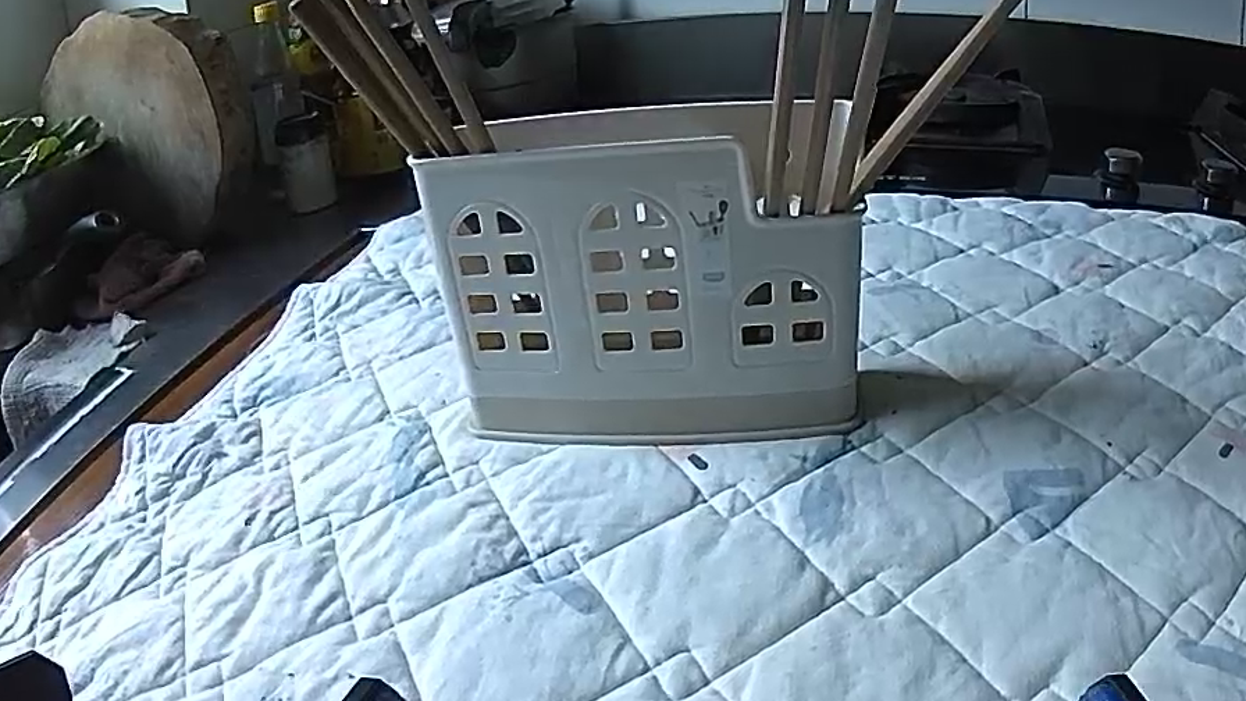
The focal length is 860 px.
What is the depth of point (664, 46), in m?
1.125
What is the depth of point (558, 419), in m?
0.404
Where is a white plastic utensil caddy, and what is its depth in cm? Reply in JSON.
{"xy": [626, 298], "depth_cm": 36.4}
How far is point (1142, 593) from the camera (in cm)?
30.0
